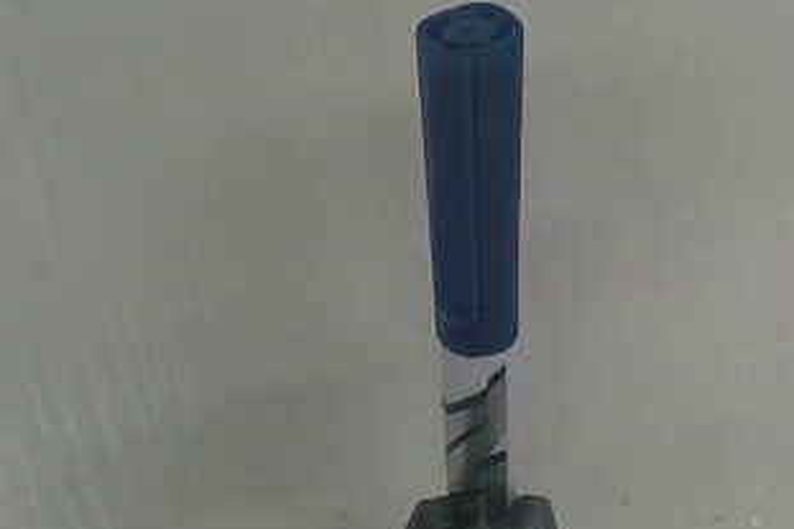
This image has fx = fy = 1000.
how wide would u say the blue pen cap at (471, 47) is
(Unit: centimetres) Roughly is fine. My estimate is 1 cm.
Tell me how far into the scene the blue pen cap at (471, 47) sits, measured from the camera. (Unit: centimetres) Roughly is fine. Roughly 11 cm.
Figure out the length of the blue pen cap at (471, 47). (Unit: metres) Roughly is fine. around 0.04 m
